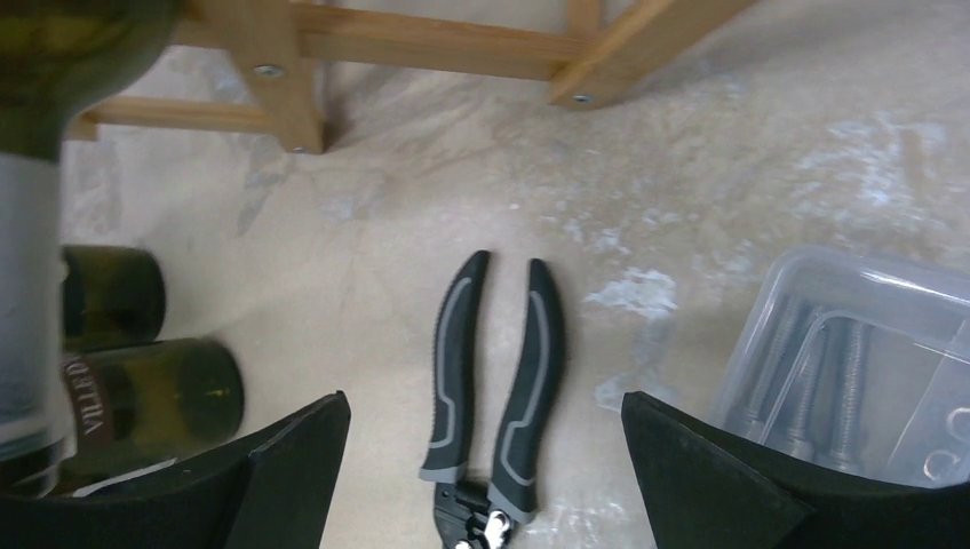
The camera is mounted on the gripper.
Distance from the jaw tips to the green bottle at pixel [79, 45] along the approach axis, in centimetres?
1.9cm
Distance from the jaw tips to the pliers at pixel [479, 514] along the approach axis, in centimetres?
0.5cm
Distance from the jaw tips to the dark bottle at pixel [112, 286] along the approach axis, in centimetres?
15.2cm
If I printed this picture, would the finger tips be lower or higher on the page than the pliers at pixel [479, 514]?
Higher
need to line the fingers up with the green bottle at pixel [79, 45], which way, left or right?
Left
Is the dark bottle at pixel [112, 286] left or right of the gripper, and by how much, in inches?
Left by 9.6in
